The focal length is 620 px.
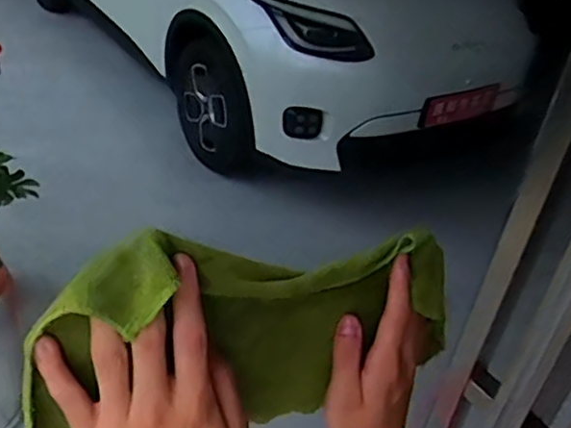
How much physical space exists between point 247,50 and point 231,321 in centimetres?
235.1

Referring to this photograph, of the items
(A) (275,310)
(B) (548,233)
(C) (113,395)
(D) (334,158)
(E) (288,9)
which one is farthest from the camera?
(D) (334,158)

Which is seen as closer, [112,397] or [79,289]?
[79,289]

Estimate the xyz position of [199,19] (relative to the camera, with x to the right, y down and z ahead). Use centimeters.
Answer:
(-37.1, -83.2, 266.4)

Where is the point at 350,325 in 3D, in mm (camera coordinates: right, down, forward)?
(45, 78, 438)

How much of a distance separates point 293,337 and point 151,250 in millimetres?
150

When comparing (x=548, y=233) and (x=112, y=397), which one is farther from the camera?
(x=548, y=233)

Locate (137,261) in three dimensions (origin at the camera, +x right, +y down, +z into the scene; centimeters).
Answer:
(-7.1, 2.3, 29.3)

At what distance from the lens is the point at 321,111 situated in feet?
9.003

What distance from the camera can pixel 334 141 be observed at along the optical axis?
112.77 inches

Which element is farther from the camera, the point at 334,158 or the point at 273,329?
the point at 334,158

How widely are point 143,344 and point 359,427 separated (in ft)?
0.643

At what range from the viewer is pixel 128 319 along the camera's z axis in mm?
296

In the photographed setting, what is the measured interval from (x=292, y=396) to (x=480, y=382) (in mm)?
426

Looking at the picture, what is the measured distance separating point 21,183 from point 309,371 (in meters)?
1.469

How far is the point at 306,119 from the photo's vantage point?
2.693 meters

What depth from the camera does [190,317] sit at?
0.320 meters

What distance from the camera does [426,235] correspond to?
428 mm

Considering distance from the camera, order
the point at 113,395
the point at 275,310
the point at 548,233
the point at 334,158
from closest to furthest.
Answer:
1. the point at 113,395
2. the point at 275,310
3. the point at 548,233
4. the point at 334,158

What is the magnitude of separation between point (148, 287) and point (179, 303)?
3.0 cm

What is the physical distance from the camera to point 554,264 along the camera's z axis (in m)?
1.068

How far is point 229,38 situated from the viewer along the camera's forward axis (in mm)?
2619

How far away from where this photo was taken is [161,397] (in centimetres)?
31.4
